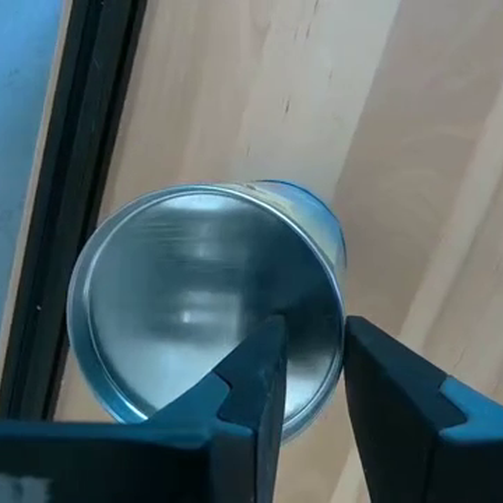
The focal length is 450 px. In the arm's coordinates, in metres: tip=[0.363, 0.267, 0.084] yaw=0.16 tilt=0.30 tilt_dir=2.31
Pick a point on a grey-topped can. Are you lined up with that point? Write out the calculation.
Grey-topped can: pixel (200, 299)
Where the gripper would land: (312, 335)
Offset right in the image ≈ -0.026 m
Offset up in the image ≈ 0.009 m
Image right, in the arm's axes = (cos(yaw), sin(yaw)) = (cos(0.16), sin(0.16)) = (0.987, 0.159)
Image up, in the arm's axes = (-sin(yaw), cos(yaw)) = (-0.159, 0.987)
Move = offset right × image right + offset up × image up = -0.026 × (0.987, 0.159) + 0.009 × (-0.159, 0.987) = (-0.027, 0.005) m
Goal = tip + move = (0.363, 0.267) + (-0.027, 0.005) = (0.336, 0.272) m
Distance to move = √((-0.027)² + 0.005²) = 0.027 m
Lined up (within 0.02 m)? 0.027 ≥ 0.02, so no
